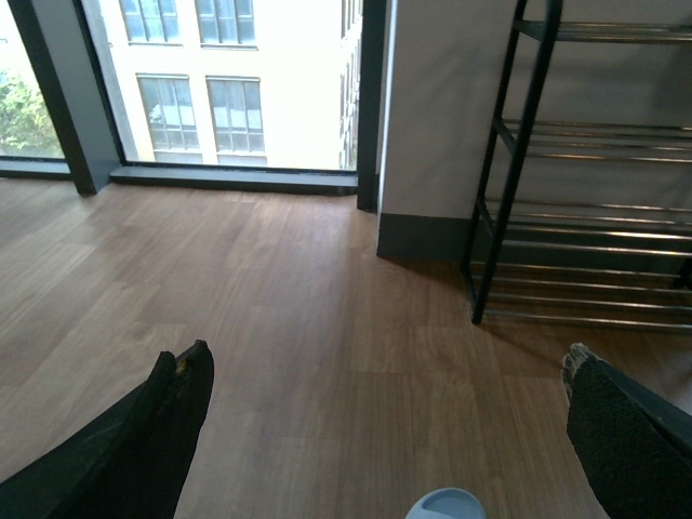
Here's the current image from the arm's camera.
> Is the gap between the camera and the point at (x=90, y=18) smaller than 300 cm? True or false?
true
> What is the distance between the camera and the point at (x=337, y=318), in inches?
around 34.0 in
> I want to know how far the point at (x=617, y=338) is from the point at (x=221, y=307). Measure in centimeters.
around 78.8 cm
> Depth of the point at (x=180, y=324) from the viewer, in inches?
around 33.4 in
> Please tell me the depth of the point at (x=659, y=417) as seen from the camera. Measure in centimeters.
around 7.3 cm
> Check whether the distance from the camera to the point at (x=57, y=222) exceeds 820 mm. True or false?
true
